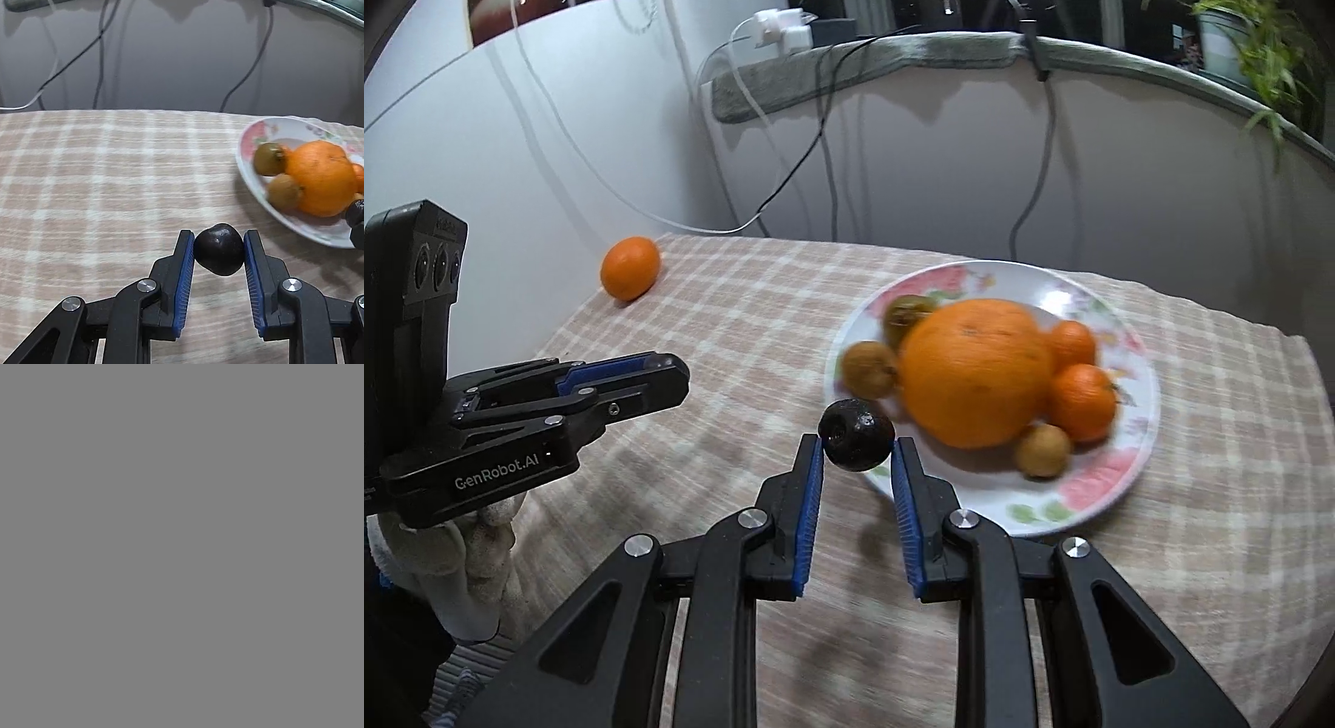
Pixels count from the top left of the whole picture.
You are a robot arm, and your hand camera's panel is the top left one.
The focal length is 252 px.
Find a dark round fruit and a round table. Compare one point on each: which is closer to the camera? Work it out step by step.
Dark round fruit: pixel (219, 248), depth ≈ 11.0 cm
Round table: pixel (81, 188), depth ≈ 19.6 cm
Comparison: 11.0 < 19.6
Answer: dark round fruit
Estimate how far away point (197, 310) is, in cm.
15.1
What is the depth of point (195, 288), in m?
0.16
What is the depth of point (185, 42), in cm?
38.9
